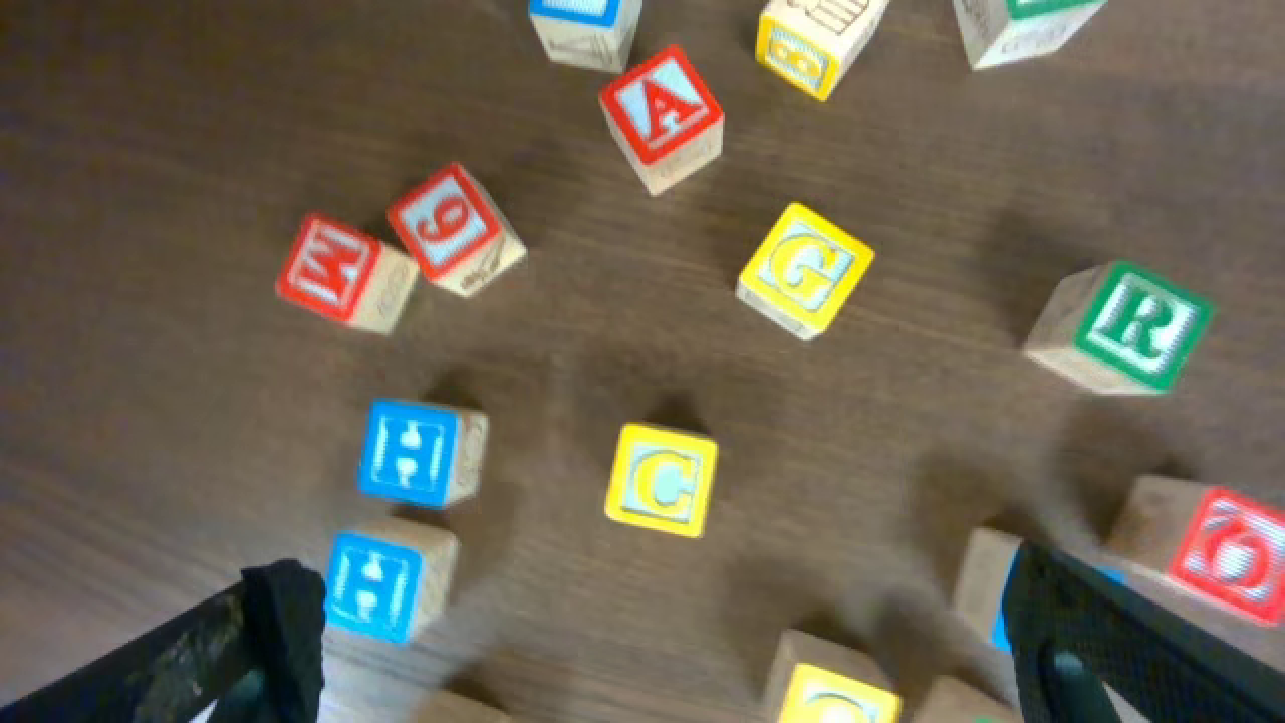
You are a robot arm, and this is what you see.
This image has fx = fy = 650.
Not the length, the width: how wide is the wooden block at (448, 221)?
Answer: 3.2 cm.
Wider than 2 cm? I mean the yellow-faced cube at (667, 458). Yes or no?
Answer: Yes.
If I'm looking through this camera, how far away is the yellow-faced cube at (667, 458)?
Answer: 20.1 cm.
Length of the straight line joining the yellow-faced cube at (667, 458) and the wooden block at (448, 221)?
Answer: 10.6 cm.
